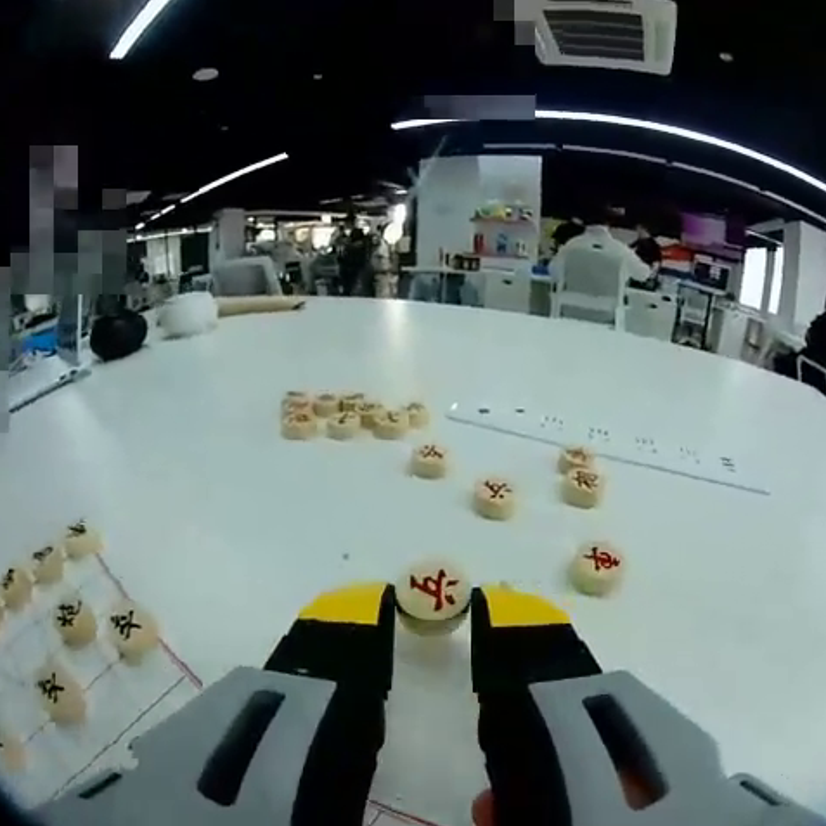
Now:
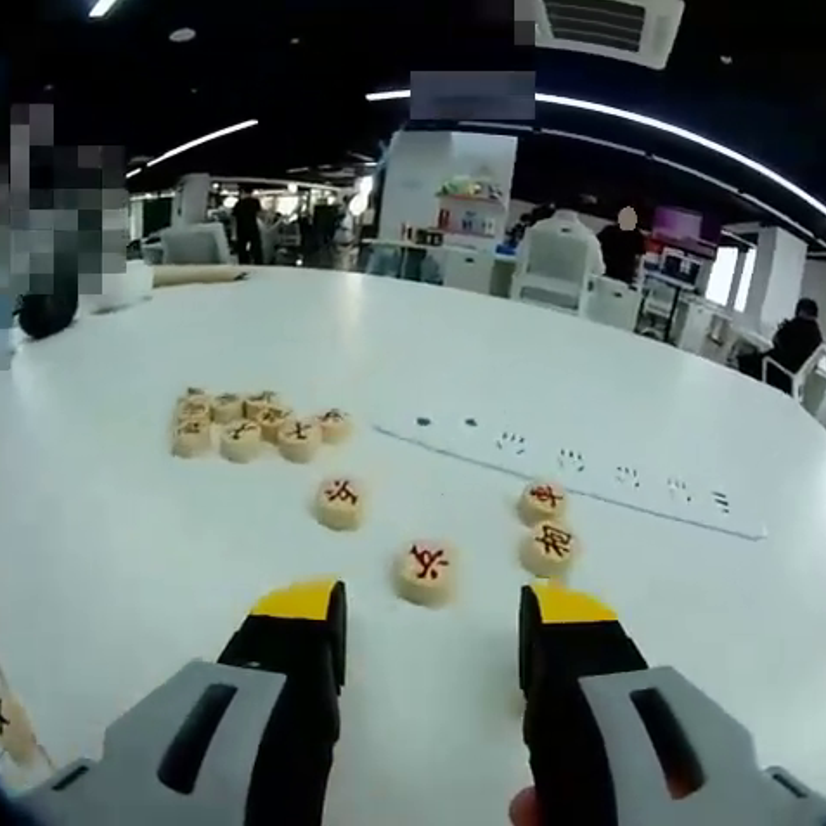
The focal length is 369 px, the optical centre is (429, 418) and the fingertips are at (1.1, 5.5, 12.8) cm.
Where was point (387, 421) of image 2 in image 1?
[455, 411]
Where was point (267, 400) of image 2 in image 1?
[360, 399]
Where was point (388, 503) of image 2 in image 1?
[463, 462]
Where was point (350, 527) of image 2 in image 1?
[438, 475]
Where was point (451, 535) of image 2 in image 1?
[510, 481]
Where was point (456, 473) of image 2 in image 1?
[510, 443]
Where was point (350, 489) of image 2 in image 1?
[437, 450]
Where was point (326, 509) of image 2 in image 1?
[420, 464]
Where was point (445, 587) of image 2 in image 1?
[508, 509]
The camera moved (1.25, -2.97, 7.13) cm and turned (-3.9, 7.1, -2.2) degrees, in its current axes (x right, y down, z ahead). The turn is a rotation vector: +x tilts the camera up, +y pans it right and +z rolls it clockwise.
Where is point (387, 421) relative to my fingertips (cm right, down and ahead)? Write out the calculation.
In image 1: (455, 411)
Lens distortion: small
With the camera's turn undone = (455, 411) rotated by (3.9, -7.1, 2.2) degrees = (410, 386)
Disparity in y = 386 - 421 = -35 px
Pixels from centre = 386 - 418 = -32 px
Depth = (focal length × move down - pixels from centre × move ahead) / disparity = (369 × (-2.97) - (-32) × 7.13) / (-35) = (-1095.93 - (-228.16)) / (-35) = -867.77 / (-35) = 24.8 cm
Right of the camera = (x - centre x) × depth / focal length = (387 - 429) × 24.8 / 369 = -2.8 cm
Down from the camera = (y - centre y) × depth / focal length = (421 - 418) × 24.8 / 369 = 0.2 cm
Offset = (right, down, depth) - fingertips = (-2.8, 0.2, 24.8) - (1.1, 5.5, 12.8) = (-3.9, -5.3, 12.0) cm
Between the fingers? no
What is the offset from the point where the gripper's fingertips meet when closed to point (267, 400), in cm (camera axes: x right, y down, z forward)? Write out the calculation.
In image 1: (360, 399)
Lens distortion: too large to triangulate
Estimated depth ≈ 23.7 cm
Right of the camera ≈ -11.2 cm
Down from the camera ≈ -1.2 cm
Offset = (right, down, depth) - fingertips = (-11.2, -1.2, 23.7) - (1.1, 5.5, 12.8) = (-12.3, -6.7, 10.9) cm
Between the fingers? no
